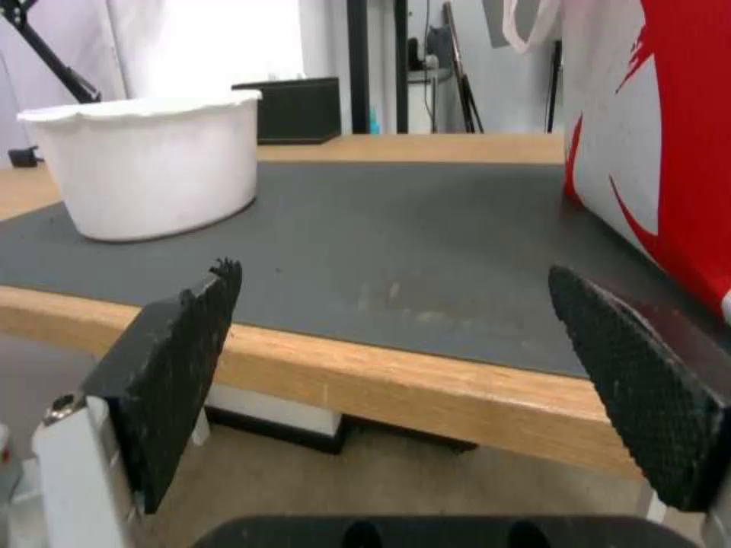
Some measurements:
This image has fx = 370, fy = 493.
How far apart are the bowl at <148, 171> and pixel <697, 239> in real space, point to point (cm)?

40.1 cm.

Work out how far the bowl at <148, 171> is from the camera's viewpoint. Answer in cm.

33.6 cm.

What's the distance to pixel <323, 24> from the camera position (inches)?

36.9 in.

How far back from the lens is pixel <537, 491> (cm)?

105.4 cm.

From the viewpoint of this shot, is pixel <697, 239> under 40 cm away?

Yes.

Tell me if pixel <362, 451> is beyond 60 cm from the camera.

Yes.

